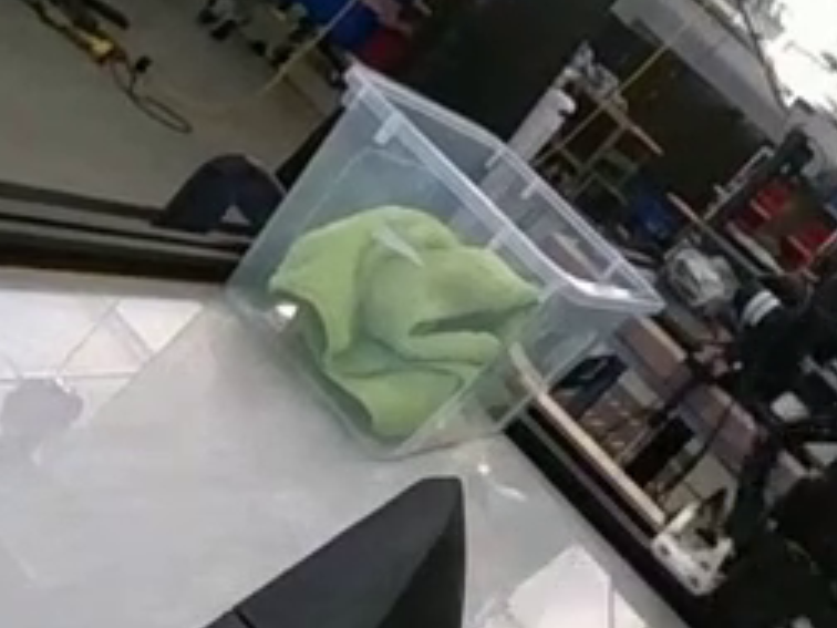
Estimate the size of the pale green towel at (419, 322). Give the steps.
True size ≈ 11.9 cm
Endpoints: (331, 223), (470, 379)
Apparent size = √((470 − 331)² + (379 − 223)²) = 209 px
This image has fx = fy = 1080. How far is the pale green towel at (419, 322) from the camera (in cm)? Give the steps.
Depth = focal length × true size / apparent size = 1080 × 11.9 / 209 = 61.5 cm
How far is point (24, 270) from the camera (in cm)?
49.9
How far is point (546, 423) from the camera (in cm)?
83.8
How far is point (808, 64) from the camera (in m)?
4.835
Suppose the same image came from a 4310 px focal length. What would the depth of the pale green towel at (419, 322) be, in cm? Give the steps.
Depth = focal length × true size / apparent size = 4310 × 11.9 / 209 = 245.4 cm
